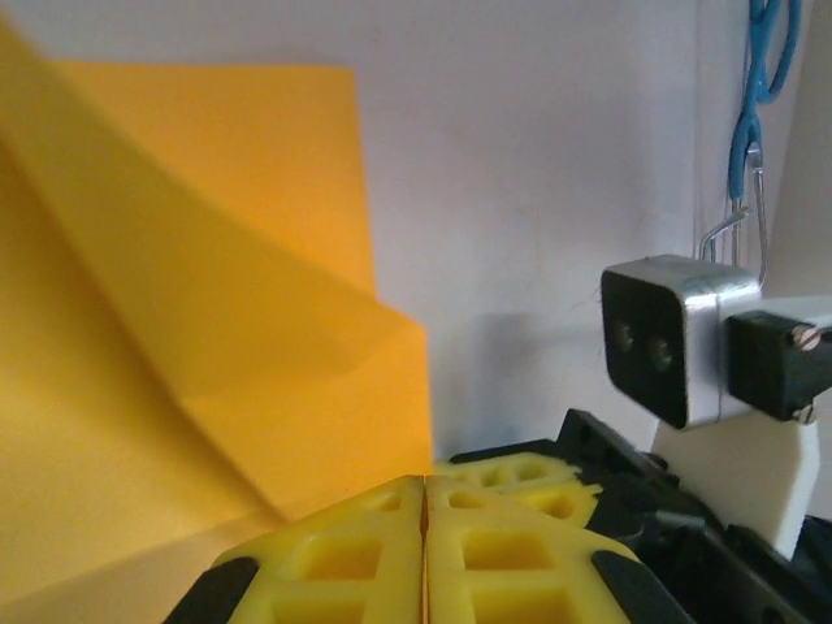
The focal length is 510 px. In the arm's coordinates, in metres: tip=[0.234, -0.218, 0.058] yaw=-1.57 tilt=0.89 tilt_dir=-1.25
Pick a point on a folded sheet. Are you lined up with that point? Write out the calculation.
Folded sheet: at (195, 325)
Where the gripper would land if it went straight down: (317, 450)
Error right in the picture ≈ -0.023 m
Error up in the picture ≈ 0.033 m
Picture right, in the arm's axes = (cos(yaw), sin(yaw)) = (cos(-1.57), sin(-1.57)) = (0.001, -1.000)
Picture up, in the arm's axes = (-sin(yaw), cos(yaw)) = (1.000, 0.001)
Move = error right × picture right + error up × picture up = -0.023 × (0.001, -1.000) + 0.033 × (1.000, 0.001) = (0.033, 0.023) m
Goal = tip + move = (0.234, -0.218) + (0.033, 0.023) = (0.267, -0.195) m
Distance to move = √(0.033² + 0.023²) = 0.040 m
Lined up (within 0.02 m)? 0.040 ≥ 0.02, so no
